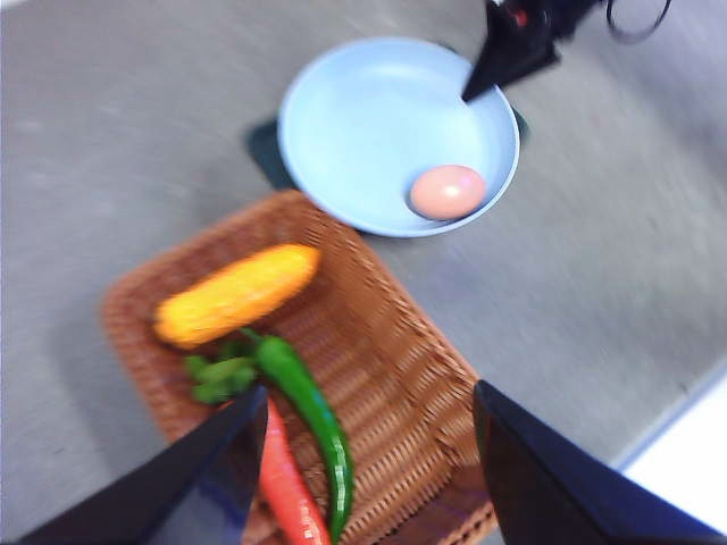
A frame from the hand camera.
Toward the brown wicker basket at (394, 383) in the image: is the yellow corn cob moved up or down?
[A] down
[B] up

[A]

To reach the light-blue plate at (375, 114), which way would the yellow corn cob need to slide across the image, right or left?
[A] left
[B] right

[B]

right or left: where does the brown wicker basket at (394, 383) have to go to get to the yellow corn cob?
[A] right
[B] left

[B]

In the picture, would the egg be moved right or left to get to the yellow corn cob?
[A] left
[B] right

[A]

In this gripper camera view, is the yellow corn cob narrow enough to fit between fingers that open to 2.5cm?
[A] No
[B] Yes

[A]

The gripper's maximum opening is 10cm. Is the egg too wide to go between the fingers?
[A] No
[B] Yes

[A]

